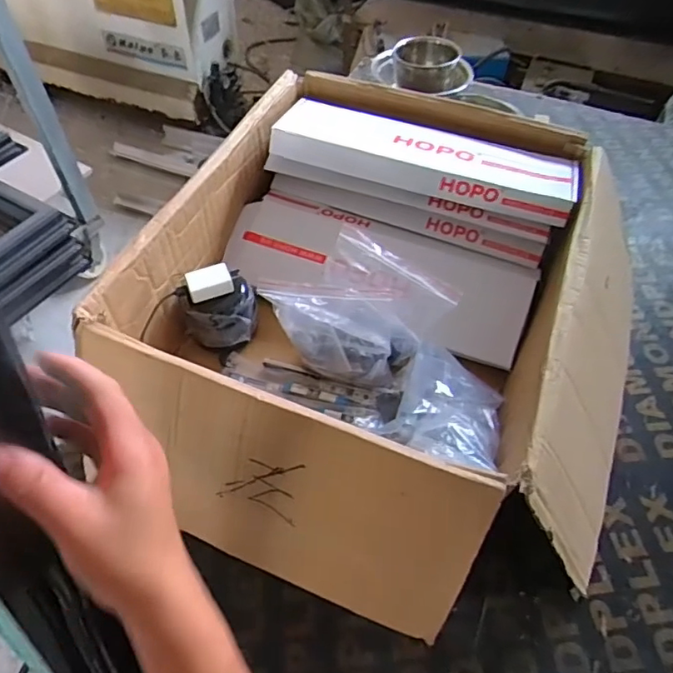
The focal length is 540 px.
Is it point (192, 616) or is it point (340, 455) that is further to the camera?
point (340, 455)

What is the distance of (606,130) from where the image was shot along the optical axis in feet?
3.745

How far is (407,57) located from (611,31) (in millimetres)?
1671

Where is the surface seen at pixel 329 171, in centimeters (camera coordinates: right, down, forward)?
(-1.0, -23.6, 76.8)

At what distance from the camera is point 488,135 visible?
78.5 centimetres

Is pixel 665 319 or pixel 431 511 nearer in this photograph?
pixel 431 511

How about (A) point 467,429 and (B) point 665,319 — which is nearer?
(A) point 467,429

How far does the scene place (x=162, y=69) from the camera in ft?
7.849

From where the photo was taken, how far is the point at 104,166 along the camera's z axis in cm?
250.4

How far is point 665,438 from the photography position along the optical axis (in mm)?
684

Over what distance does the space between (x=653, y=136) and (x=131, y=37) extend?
214.5 cm

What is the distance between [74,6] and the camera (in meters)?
2.330

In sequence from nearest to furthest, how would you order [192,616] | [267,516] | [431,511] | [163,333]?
[192,616] → [431,511] → [267,516] → [163,333]

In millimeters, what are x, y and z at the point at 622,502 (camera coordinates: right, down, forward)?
(338, 196, 633)

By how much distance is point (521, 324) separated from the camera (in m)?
0.714

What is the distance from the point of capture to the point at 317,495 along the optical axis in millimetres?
490

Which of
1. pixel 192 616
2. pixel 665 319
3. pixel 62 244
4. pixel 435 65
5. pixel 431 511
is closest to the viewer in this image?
pixel 192 616

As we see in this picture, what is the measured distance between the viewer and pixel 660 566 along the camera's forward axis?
585 mm

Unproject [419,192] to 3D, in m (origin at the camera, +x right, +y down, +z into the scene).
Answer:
(0.113, -0.196, 0.732)

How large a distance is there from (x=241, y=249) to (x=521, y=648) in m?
0.605

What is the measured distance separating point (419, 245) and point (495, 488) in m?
0.445

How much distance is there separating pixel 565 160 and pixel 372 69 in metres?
0.580

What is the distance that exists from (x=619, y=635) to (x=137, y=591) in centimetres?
50.5
